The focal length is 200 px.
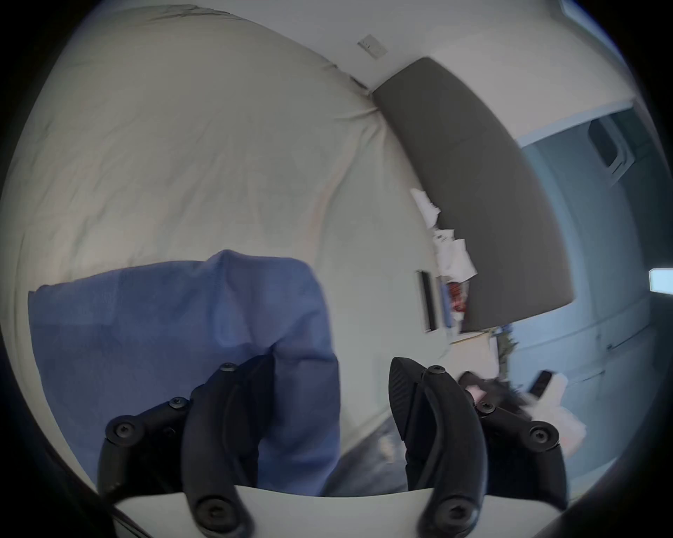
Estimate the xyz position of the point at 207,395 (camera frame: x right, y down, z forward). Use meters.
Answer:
(-0.051, 0.049, 0.057)

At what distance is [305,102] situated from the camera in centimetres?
35.1

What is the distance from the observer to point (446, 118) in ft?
2.172

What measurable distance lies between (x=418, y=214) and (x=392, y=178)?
161 mm

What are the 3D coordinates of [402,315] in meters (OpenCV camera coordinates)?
(0.126, 0.087, 0.361)

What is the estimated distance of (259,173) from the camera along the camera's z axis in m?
0.214

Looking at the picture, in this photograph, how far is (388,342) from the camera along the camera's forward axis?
1.011 feet

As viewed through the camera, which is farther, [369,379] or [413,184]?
[413,184]

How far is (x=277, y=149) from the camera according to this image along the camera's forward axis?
0.247m

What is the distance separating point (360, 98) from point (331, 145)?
68.5 centimetres

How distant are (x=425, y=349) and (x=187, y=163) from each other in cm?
52.7

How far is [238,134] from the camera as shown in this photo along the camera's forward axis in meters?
0.204

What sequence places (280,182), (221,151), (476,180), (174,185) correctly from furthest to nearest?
(476,180), (280,182), (221,151), (174,185)

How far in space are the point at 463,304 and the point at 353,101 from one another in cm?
90.4

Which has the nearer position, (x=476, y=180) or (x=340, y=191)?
(x=340, y=191)

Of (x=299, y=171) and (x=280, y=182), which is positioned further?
(x=299, y=171)

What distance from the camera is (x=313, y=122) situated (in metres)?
0.342

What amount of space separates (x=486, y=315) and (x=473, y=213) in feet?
1.281

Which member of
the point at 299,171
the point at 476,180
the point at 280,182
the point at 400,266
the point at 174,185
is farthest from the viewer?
the point at 476,180

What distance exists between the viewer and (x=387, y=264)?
1.205 feet

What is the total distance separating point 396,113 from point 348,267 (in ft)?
3.539

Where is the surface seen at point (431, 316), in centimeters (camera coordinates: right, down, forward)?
(24.0, 11.8, 46.3)

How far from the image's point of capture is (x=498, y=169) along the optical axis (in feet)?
1.764
